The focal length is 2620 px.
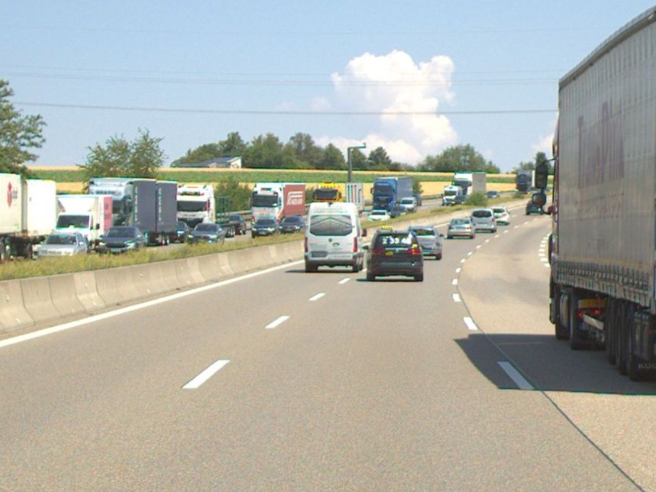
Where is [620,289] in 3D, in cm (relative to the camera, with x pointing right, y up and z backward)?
(380, -57, -3394)

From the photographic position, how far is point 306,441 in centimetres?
2032

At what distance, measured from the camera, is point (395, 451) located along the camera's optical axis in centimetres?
1929

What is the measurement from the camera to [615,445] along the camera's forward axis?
66.1 ft

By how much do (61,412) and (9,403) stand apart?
1.24 metres

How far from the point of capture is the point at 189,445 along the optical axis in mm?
19541

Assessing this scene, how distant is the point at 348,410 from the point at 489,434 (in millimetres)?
2885

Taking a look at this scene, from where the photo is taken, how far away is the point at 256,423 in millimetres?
22334

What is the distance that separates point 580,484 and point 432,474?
1.10 m

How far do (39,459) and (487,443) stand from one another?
12.3ft

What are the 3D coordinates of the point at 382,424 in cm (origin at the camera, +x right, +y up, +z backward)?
(47, -151, -2228)

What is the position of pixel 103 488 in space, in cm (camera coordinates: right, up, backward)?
(-141, -151, -1641)

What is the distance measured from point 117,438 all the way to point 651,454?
13.7 feet

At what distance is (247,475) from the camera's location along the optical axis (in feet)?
56.7

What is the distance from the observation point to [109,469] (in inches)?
699

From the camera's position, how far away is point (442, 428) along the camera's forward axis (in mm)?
21642

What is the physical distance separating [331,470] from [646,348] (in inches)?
513

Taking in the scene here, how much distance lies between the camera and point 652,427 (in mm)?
22142
